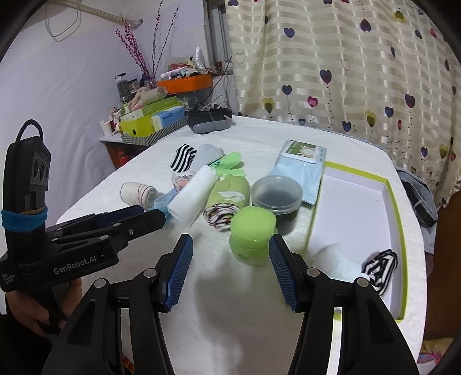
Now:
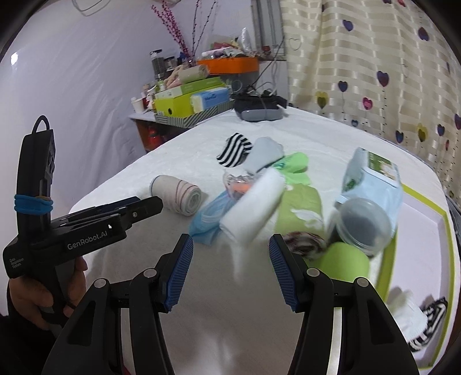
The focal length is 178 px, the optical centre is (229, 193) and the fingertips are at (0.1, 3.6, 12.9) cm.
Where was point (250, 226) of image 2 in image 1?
[190, 208]
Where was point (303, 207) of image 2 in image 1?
[228, 190]
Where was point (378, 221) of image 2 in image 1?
[286, 188]
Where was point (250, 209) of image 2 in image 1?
[189, 196]
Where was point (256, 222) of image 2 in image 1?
[195, 205]
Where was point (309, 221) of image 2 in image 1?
[229, 197]
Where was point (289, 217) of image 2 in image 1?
[215, 197]
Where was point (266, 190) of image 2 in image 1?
[200, 181]
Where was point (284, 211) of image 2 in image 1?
[213, 194]
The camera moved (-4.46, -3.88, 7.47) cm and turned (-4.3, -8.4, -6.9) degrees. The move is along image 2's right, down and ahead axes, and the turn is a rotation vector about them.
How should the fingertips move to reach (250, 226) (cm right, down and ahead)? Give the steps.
In image 1: (190, 208)
Lens distortion: small
Without the rotation = (190, 208) rotated by (4.3, 8.4, 6.9) degrees = (216, 191)
Shift in y = 191 - 226 = -35 px
Pixels from centre = 191 - 193 = -2 px
Depth = (focal length × move down - pixels from centre × move ahead) / shift = (178 × (-3.88) - (-2) × 7.47) / (-35) = (-690.64 - (-14.94)) / (-35) = -675.7 / (-35) = 19.3 cm
Right of the camera = (x - centre x) × depth / focal length = (250 - 229) × 19.3 / 178 = 2.3 cm
Down from the camera = (y - centre y) × depth / focal length = (226 - 193) × 19.3 / 178 = 3.6 cm
From the fingertips = (right, down, depth) - fingertips = (2.3, 3.6, 19.3) - (0.1, 3.6, 12.9) = (2.2, 0.0, 6.4) cm
Is that point where the fingertips would close? no
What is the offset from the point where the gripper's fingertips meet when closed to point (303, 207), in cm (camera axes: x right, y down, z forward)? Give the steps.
In image 1: (228, 190)
Lens distortion: too large to triangulate
Estimated depth ≈ 19.0 cm
Right of the camera ≈ 8.4 cm
Down from the camera ≈ 1.7 cm
From the fingertips = (right, down, depth) - fingertips = (8.4, 1.7, 19.0) - (0.1, 3.6, 12.9) = (8.3, -1.9, 6.1) cm
Is that point where the fingertips would close? no
